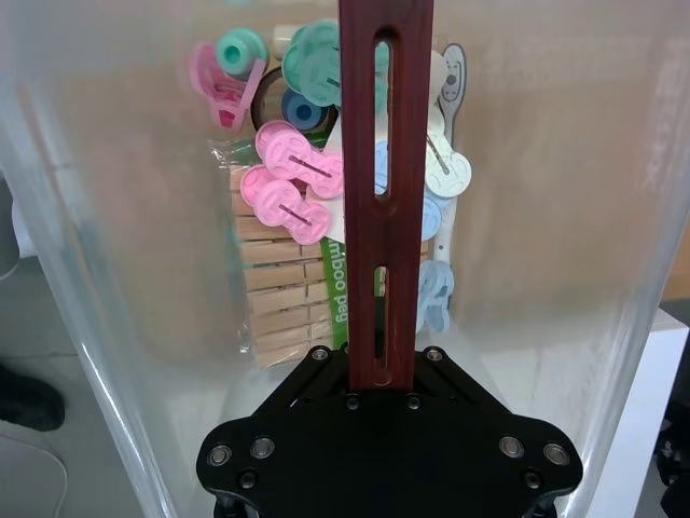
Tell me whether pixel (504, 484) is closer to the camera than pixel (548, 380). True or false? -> true
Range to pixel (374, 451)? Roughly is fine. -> Roughly 11 centimetres from the viewpoint.
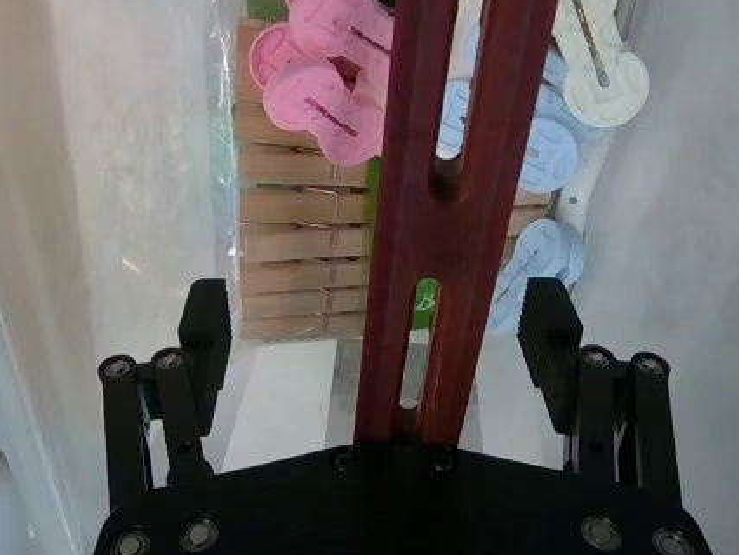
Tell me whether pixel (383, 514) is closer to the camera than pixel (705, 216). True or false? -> true
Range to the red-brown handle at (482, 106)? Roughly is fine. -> Roughly 10 centimetres from the viewpoint.
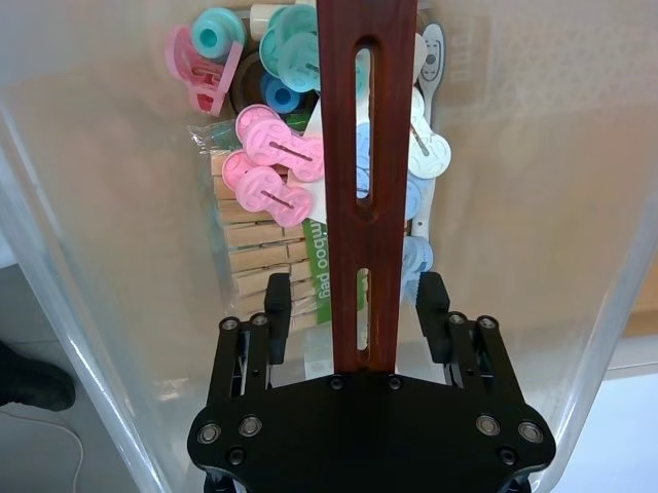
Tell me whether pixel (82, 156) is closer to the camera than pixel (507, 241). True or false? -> true
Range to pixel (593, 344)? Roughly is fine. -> Roughly 36 centimetres from the viewpoint.
